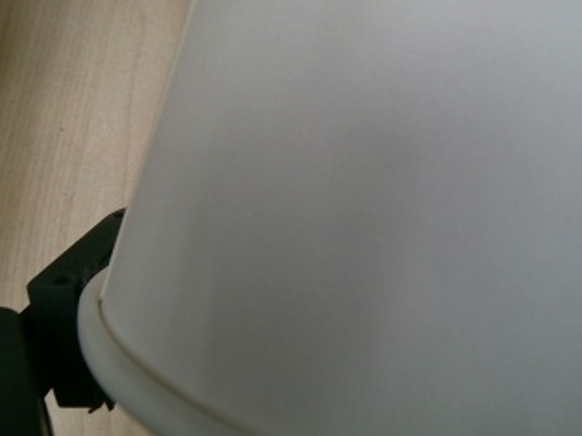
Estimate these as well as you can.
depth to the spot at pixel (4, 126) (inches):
5.7
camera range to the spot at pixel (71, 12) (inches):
6.0
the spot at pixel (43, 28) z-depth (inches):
5.9
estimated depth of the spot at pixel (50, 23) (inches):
6.0
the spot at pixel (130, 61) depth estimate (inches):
6.1
